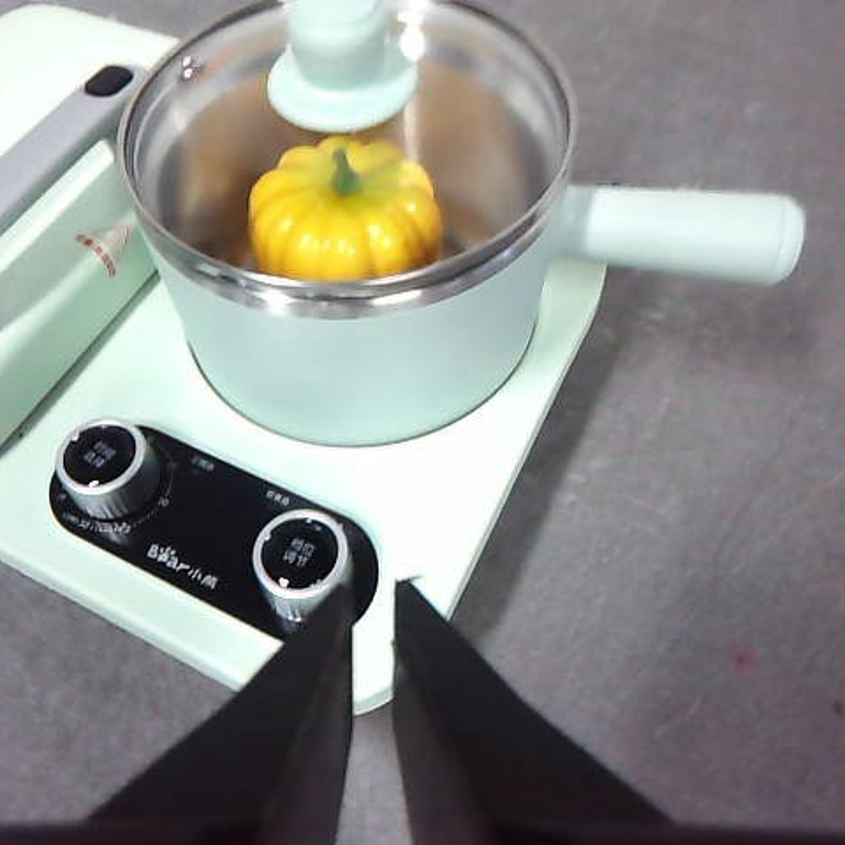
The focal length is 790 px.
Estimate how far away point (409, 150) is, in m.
0.323
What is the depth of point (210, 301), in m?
0.261
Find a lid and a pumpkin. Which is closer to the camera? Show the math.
Lid: at (347, 80), depth ~ 25.1 cm
Pumpkin: at (342, 210), depth ~ 30.9 cm
Compare the depths: 25.1 < 30.9
Closer to the camera: lid
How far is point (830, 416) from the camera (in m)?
0.369
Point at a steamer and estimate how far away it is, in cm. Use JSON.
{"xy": [356, 352], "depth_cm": 26.0}
